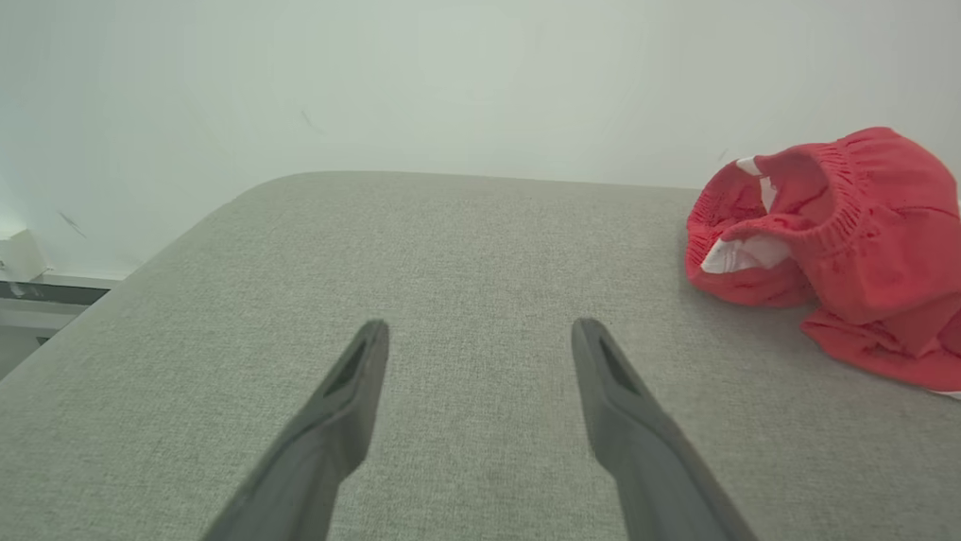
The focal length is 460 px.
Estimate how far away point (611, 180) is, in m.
0.670
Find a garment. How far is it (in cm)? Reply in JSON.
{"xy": [833, 222], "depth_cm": 20.4}
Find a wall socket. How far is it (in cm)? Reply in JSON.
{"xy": [6, 246], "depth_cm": 71.1}
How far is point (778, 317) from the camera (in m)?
0.281
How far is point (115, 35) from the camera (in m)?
0.605
